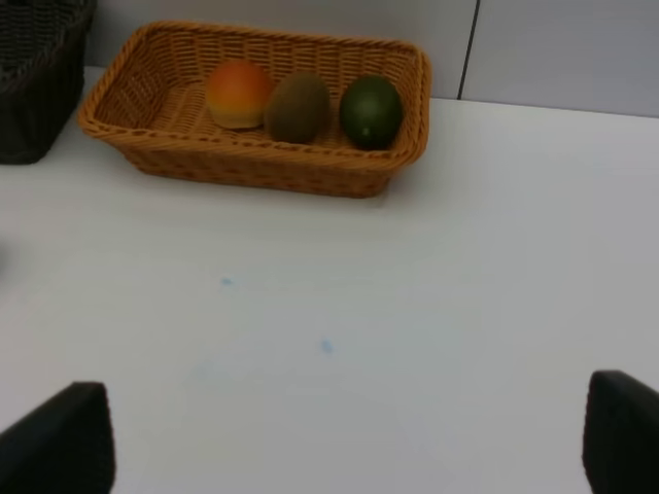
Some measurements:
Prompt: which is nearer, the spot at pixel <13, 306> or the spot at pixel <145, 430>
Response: The closer one is the spot at pixel <145, 430>.

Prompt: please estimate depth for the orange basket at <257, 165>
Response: Somewhere near 20.7 inches.

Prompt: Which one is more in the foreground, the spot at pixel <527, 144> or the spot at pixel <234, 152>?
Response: Closer: the spot at pixel <234, 152>

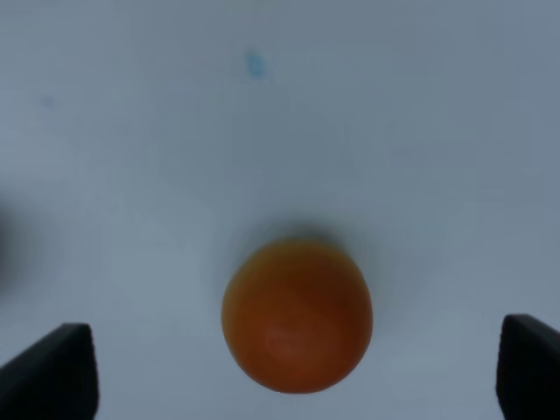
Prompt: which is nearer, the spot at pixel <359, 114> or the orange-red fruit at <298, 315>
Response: The closer one is the orange-red fruit at <298, 315>.

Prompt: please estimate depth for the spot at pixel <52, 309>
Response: Somewhere near 10.0 inches.

